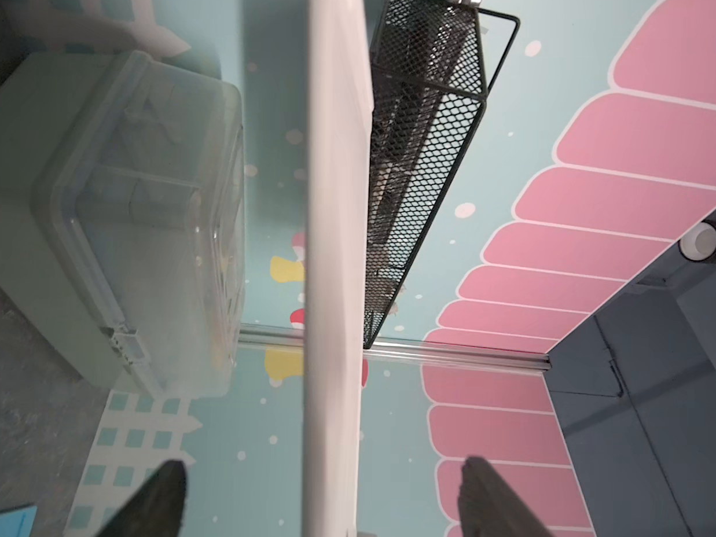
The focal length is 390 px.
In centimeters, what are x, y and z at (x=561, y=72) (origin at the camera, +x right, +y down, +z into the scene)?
(22.7, -20.9, 46.5)

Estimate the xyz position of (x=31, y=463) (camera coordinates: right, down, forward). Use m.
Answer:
(-0.390, 0.217, 0.426)

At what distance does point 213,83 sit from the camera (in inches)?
15.44

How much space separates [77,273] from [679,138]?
0.712 m

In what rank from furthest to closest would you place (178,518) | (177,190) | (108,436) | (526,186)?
(108,436) > (526,186) > (177,190) > (178,518)

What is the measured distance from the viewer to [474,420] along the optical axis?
87.0 cm

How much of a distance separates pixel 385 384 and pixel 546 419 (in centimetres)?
36.2

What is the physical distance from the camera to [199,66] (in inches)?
16.62

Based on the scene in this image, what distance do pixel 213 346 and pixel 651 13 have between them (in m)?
0.581

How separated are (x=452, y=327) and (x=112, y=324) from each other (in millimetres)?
677

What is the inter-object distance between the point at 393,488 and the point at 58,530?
54.7 centimetres

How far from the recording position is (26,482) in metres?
0.420

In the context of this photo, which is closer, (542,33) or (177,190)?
(177,190)

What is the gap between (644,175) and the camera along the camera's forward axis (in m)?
0.587

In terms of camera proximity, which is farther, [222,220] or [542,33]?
[542,33]

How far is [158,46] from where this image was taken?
400mm

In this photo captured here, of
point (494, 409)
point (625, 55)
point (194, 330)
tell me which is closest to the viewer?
point (194, 330)

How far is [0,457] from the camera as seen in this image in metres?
0.371

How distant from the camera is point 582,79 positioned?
0.474 meters

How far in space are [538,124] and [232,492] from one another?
0.729m

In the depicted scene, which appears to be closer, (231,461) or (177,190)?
(177,190)

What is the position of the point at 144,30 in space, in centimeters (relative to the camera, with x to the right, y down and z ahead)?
(-22.6, -23.5, 38.7)

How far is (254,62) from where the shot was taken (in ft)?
1.399
